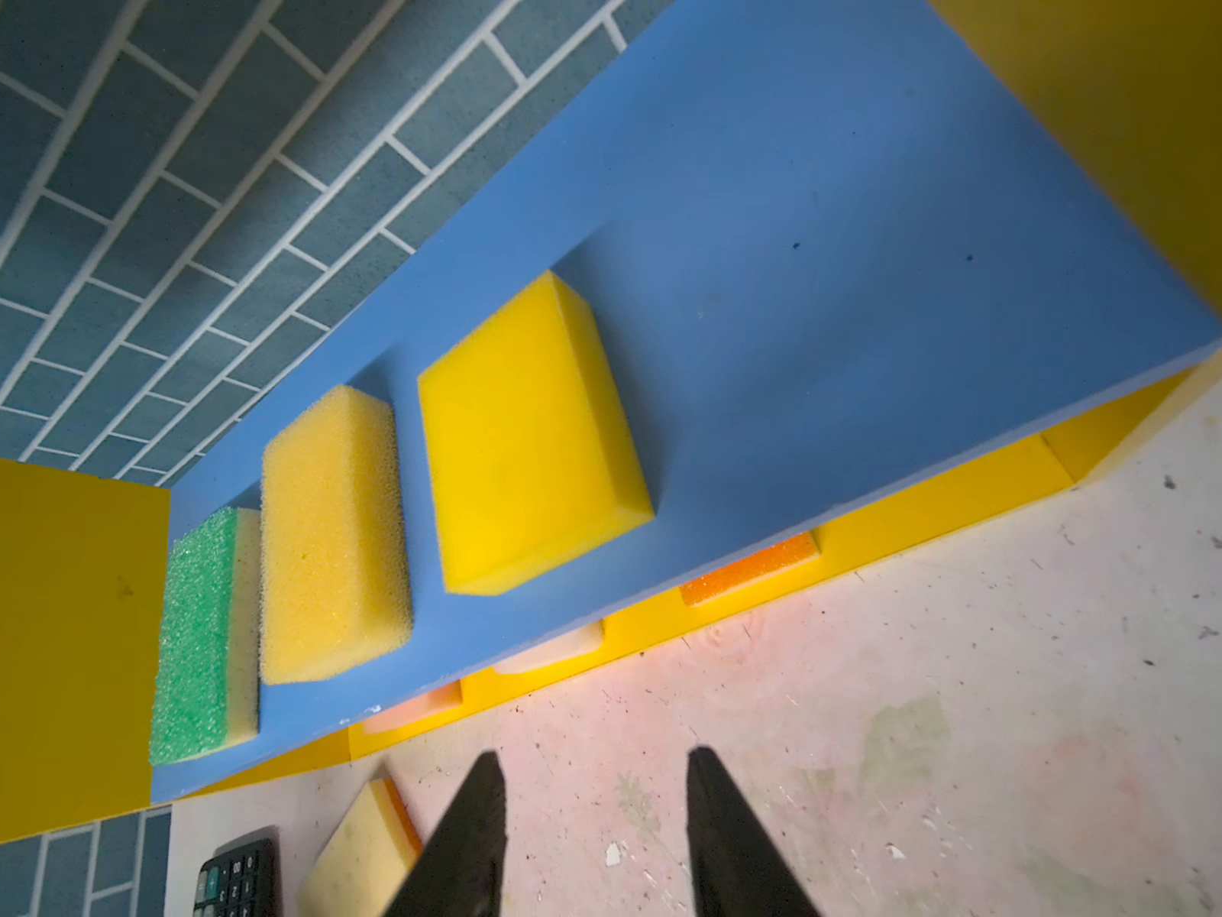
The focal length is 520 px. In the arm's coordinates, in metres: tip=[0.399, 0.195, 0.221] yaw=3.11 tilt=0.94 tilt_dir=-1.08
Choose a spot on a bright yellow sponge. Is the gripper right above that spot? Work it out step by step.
Bright yellow sponge: pixel (337, 594)
Spot straight below the gripper: (815, 697)
Error right in the image ≈ -0.137 m
Error up in the image ≈ 0.042 m
Image right, in the arm's axes = (cos(yaw), sin(yaw)) = (cos(3.11), sin(3.11)) = (-1.000, 0.032)
Image up, in the arm's axes = (-sin(yaw), cos(yaw)) = (-0.032, -1.000)
Move = error right × image right + error up × image up = -0.137 × (-1.000, 0.032) + 0.042 × (-0.032, -1.000) = (0.136, -0.046) m
New position = tip + move = (0.399, 0.195) + (0.136, -0.046) = (0.535, 0.149) m
Length of the move = √(0.136² + (-0.046)²) = 0.144 m
Lined up (within 0.02 m)? 0.144 ≥ 0.02, so no
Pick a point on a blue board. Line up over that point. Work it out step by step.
Blue board: pixel (867, 284)
Spot straight below the gripper: (815, 697)
Error right in the image ≈ 0.056 m
Error up in the image ≈ 0.112 m
Image right, in the arm's axes = (cos(yaw), sin(yaw)) = (cos(3.11), sin(3.11)) = (-1.000, 0.032)
Image up, in the arm's axes = (-sin(yaw), cos(yaw)) = (-0.032, -1.000)
Move = error right × image right + error up × image up = 0.056 × (-1.000, 0.032) + 0.112 × (-0.032, -1.000) = (-0.060, -0.110) m
New position = tip + move = (0.399, 0.195) + (-0.060, -0.110) = (0.339, 0.085) m
Length of the move = √((-0.060)² + (-0.110)²) = 0.125 m
Already lined up (within 0.02 m)? 0.125 ≥ 0.02, so no
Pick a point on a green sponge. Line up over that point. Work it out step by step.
Green sponge: pixel (205, 711)
Spot straight below the gripper: (815, 697)
Error right in the image ≈ -0.255 m
Error up in the image ≈ -0.004 m
Image right, in the arm's axes = (cos(yaw), sin(yaw)) = (cos(3.11), sin(3.11)) = (-1.000, 0.032)
Image up, in the arm's axes = (-sin(yaw), cos(yaw)) = (-0.032, -1.000)
Move = error right × image right + error up × image up = -0.255 × (-1.000, 0.032) + (-0.004) × (-0.032, -1.000) = (0.255, -0.004) m
New position = tip + move = (0.399, 0.195) + (0.255, -0.004) = (0.654, 0.191) m
Length of the move = √(0.255² + (-0.004)²) = 0.255 m
Already lined up (within 0.02 m)? 0.255 ≥ 0.02, so no
